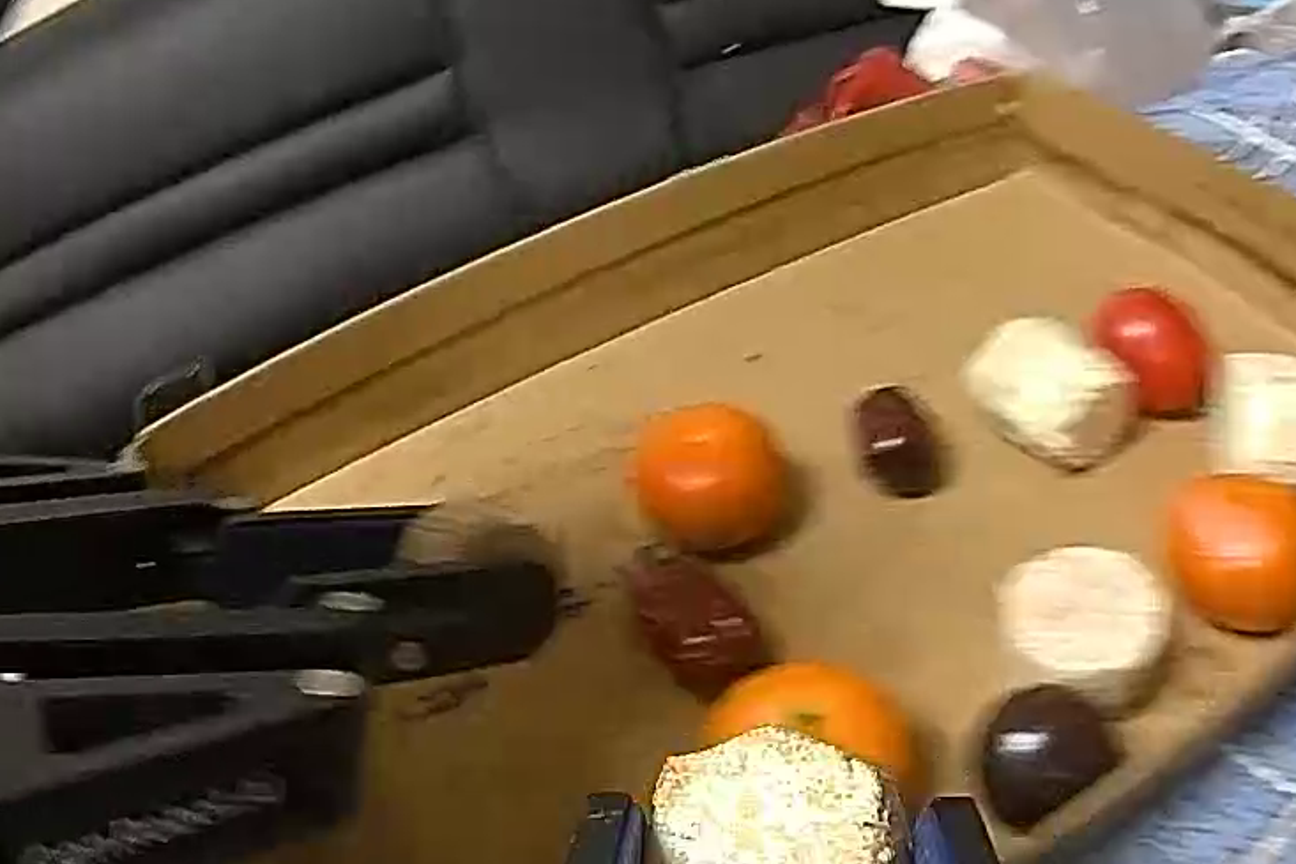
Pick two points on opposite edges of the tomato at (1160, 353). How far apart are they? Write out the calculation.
True size ≈ 3.4 cm
Endpoints: (1116, 294), (1201, 408)
Apparent size = √((1201 − 1116)² + (408 − 294)²) = 142 px
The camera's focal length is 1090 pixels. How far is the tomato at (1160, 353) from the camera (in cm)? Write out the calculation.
Distance = focal length × true size ÷ apparent size = 1090 × 3.4 ÷ 142 = 26.1 cm
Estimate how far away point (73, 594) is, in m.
0.155
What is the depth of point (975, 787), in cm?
18.7
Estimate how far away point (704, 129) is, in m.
0.978
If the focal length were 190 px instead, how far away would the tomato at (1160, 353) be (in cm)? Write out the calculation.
Distance = focal length × true size ÷ apparent size = 190 × 3.4 ÷ 142 = 4.5 cm
